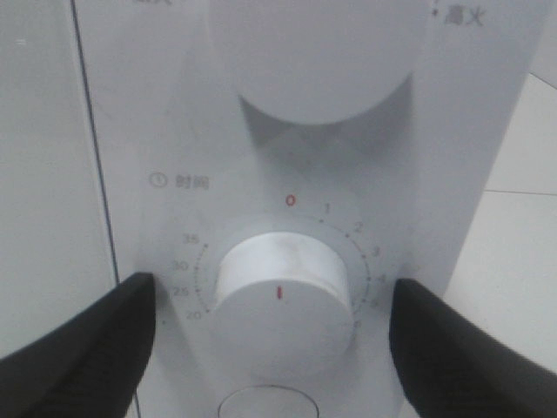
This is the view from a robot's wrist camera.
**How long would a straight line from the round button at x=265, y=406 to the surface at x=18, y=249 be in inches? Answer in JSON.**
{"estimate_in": 3.7}

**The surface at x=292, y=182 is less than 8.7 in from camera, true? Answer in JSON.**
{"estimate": true}

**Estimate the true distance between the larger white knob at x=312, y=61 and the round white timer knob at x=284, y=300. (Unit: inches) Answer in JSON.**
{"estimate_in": 2.2}

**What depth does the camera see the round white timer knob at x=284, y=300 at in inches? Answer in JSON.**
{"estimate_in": 4.1}

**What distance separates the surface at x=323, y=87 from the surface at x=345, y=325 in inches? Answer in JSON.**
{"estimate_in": 2.4}

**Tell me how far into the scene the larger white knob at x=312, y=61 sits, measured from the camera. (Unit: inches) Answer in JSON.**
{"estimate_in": 3.0}

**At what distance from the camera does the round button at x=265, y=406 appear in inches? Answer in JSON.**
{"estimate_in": 6.0}

